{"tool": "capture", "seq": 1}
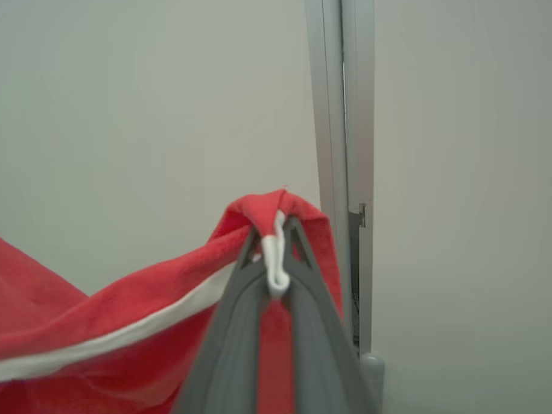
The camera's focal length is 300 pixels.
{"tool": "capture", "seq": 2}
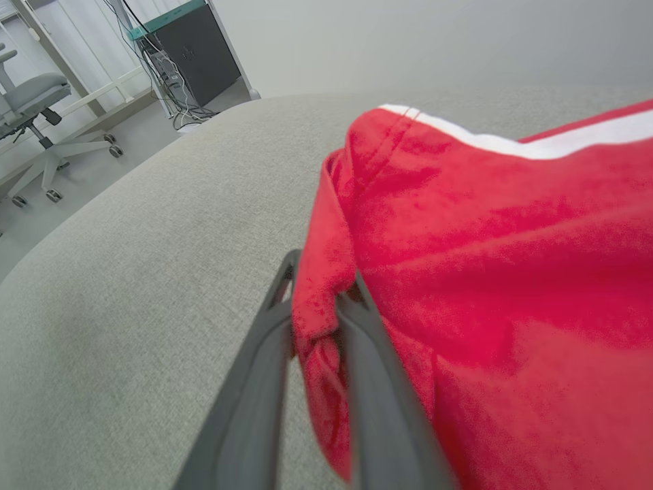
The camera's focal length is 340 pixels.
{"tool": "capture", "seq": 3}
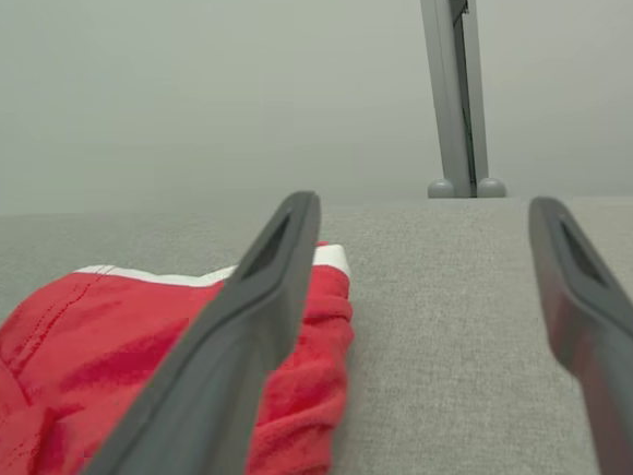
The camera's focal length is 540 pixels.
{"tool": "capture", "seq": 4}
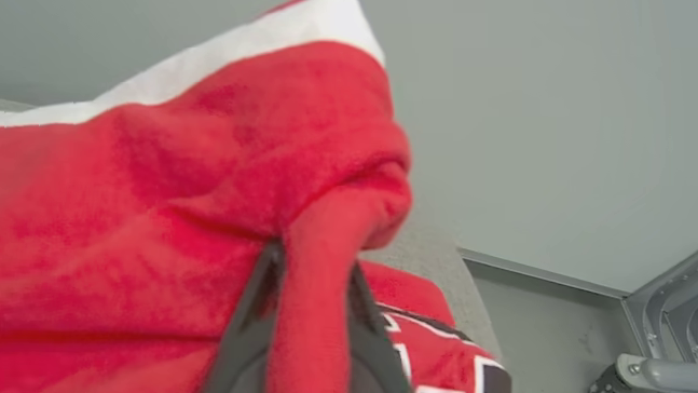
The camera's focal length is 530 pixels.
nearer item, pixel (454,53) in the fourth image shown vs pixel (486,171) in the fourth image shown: pixel (454,53) in the fourth image shown
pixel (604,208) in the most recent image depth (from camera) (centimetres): 75.5
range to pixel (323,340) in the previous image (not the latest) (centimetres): 24.7
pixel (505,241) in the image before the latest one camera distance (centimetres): 36.1
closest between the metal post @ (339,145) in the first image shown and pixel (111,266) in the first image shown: metal post @ (339,145) in the first image shown
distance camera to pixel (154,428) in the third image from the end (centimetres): 16.2
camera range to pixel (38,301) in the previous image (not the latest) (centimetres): 28.9
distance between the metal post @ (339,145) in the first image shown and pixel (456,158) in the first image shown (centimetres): 13.7
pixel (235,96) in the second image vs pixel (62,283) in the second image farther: pixel (235,96) in the second image
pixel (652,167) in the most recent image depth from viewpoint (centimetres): 72.2
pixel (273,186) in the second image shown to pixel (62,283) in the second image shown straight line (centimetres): 20.8
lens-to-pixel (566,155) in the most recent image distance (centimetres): 69.2
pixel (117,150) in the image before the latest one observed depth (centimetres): 92.2
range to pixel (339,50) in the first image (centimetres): 33.7
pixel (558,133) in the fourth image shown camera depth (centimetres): 66.1
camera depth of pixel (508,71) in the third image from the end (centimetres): 54.2
